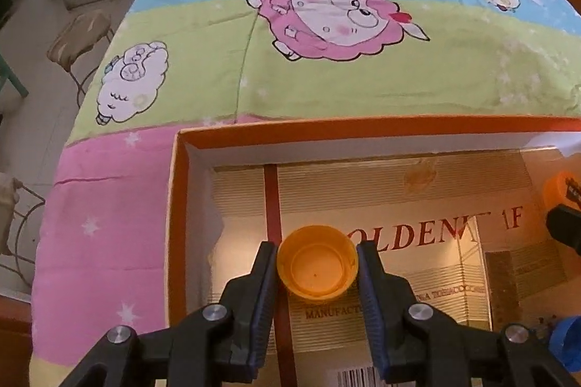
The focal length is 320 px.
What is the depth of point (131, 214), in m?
0.138
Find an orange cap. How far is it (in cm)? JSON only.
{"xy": [317, 259], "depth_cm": 11.8}
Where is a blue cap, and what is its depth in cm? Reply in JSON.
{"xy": [568, 334], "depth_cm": 10.6}
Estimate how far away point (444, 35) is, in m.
0.221
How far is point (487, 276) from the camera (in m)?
0.113
